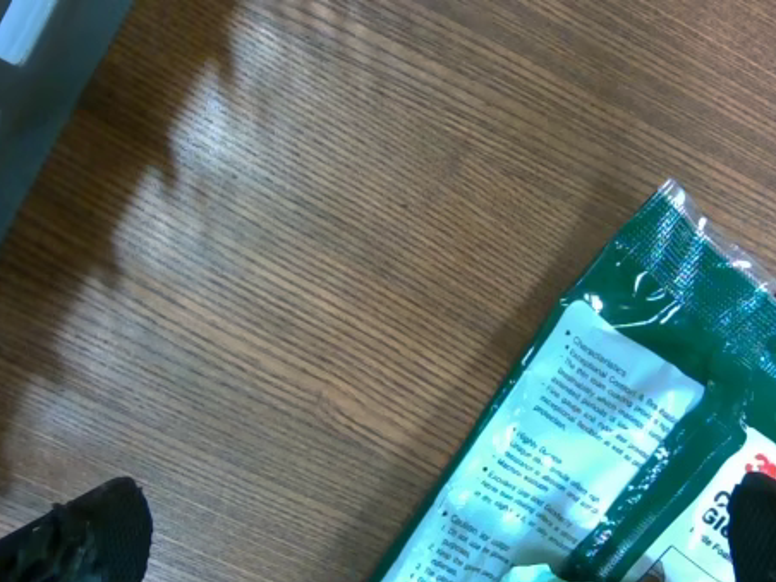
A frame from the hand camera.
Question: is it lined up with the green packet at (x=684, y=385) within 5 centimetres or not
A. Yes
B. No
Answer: B.

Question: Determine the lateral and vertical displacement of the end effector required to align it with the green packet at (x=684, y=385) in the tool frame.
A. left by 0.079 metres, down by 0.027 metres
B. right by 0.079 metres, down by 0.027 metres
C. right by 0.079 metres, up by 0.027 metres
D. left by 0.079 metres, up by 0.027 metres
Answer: B.

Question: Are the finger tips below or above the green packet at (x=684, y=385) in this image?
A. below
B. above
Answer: A.

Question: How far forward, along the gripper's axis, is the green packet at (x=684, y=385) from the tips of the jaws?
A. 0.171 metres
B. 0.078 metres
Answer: B.

